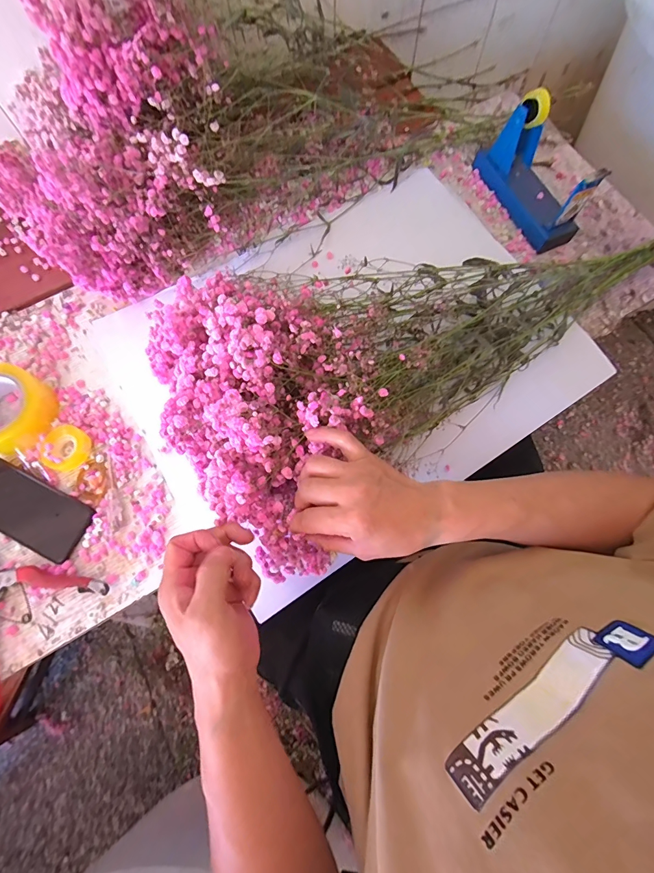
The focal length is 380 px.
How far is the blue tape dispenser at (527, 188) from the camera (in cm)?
58.5
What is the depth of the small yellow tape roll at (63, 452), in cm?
50.9
